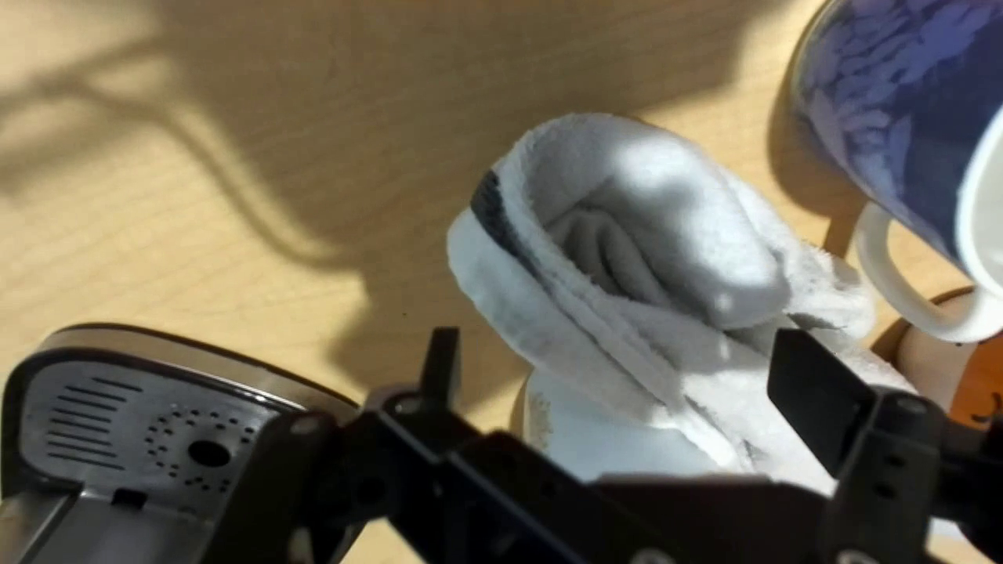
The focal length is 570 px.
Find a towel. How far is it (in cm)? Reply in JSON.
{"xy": [635, 271], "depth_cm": 19.7}
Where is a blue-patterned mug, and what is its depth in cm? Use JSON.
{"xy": [896, 84], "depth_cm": 14.4}
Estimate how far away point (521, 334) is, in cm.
17.0
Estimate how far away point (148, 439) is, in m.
0.26
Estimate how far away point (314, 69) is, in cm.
19.7
